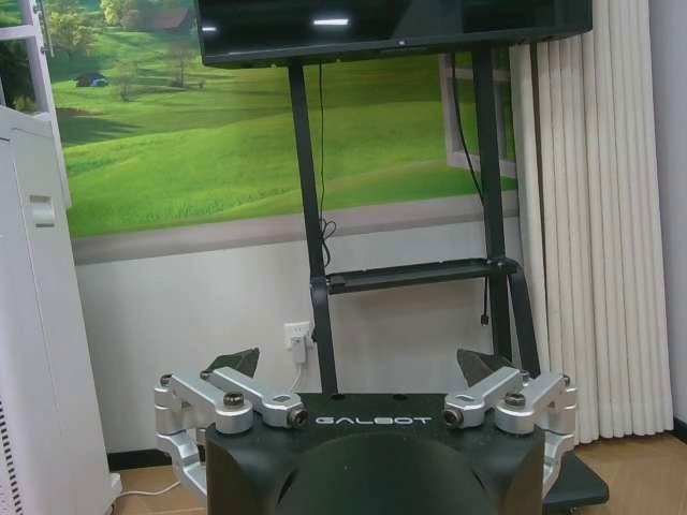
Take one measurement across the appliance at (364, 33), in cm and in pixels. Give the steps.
True span: about 92.6 cm
Edges: (200, 33), (576, 33)
Apparent span = 576 - 200 = 376 px
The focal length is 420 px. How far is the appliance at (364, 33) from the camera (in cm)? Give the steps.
Distance = focal length * true span / apparent span = 420 * 92.6 / 376 = 103.4 cm
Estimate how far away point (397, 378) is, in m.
1.364
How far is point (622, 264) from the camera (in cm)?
117.9
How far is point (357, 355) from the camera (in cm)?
135.5
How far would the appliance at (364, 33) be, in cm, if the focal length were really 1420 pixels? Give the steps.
Distance = focal length * true span / apparent span = 1420 * 92.6 / 376 = 349.7 cm
